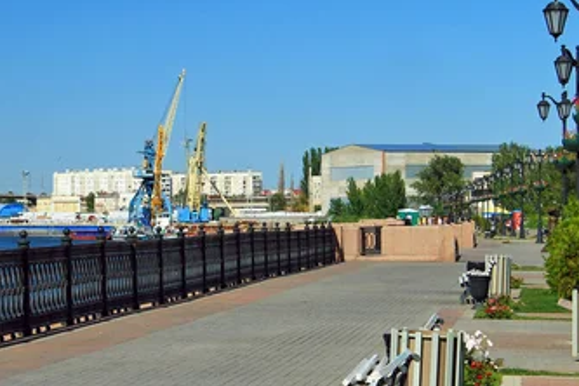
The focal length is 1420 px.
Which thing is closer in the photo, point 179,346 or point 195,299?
point 179,346

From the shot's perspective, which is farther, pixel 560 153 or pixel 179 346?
pixel 560 153

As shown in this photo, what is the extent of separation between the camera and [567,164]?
141ft

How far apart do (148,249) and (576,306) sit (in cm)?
1083

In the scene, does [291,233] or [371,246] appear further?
[371,246]

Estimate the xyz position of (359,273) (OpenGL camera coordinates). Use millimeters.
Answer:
(1978, -2304, -40877)

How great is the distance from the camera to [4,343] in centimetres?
1759

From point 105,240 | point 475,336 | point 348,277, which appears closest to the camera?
point 475,336

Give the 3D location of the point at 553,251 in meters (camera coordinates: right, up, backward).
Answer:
(4.88, -1.07, -26.67)

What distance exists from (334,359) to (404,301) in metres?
11.3

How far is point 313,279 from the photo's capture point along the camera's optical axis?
37.4 meters

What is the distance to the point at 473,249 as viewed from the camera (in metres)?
68.0

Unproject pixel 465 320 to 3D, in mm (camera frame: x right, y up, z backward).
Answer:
(2784, -2028, -22878)

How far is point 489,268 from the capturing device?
28.1m

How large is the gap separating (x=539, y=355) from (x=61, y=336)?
626cm

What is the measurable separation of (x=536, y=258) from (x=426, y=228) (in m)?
4.46

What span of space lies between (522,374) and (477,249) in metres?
53.6

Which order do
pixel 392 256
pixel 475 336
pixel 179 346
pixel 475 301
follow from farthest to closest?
pixel 392 256, pixel 475 301, pixel 179 346, pixel 475 336

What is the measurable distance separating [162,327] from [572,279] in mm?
8873

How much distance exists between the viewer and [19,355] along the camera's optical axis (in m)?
16.3

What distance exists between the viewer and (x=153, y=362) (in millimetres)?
15859

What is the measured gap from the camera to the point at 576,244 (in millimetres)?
25817

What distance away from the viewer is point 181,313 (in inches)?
933
